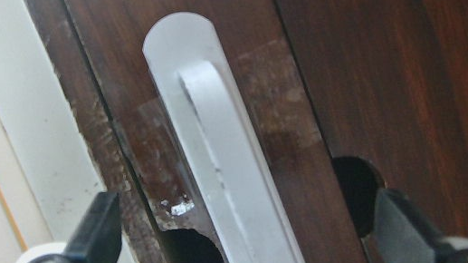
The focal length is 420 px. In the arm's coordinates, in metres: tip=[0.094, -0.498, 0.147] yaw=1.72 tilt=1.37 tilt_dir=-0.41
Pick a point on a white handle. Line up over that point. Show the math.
White handle: pixel (227, 170)
Going straight down, the gripper lands at: (267, 180)
Offset right in the picture ≈ -0.005 m
Offset up in the picture ≈ 0.020 m
Picture right, in the arm's axes = (cos(yaw), sin(yaw)) = (cos(1.72), sin(1.72)) = (-0.149, 0.989)
Picture up, in the arm's axes = (-sin(yaw), cos(yaw)) = (-0.989, -0.149)
Move = offset right × picture right + offset up × picture up = -0.005 × (-0.149, 0.989) + 0.020 × (-0.989, -0.149) = (-0.019, -0.008) m
Goal = tip + move = (0.094, -0.498) + (-0.019, -0.008) = (0.075, -0.506) m
Distance to move = √((-0.019)² + (-0.008)²) = 0.021 m
Already lined up (within 0.02 m)? 0.021 ≥ 0.02, so no
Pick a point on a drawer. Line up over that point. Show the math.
Drawer: pixel (327, 5)
Going straight down, the gripper lands at: (267, 180)
Offset right in the picture ≈ -0.057 m (measured parallel to the ground, though from here the point appears right of the landing spot)
Offset up in the picture ≈ 0.006 m
Picture right, in the arm's axes = (cos(yaw), sin(yaw)) = (cos(1.72), sin(1.72)) = (-0.149, 0.989)
Picture up, in the arm's axes = (-sin(yaw), cos(yaw)) = (-0.989, -0.149)
Move = offset right × picture right + offset up × picture up = -0.057 × (-0.149, 0.989) + 0.006 × (-0.989, -0.149) = (0.003, -0.057) m
Goal = tip + move = (0.094, -0.498) + (0.003, -0.057) = (0.097, -0.555) m
Distance to move = √(0.003² + (-0.057)²) = 0.057 m
Already lined up (within 0.02 m)? 0.057 ≥ 0.02, so no
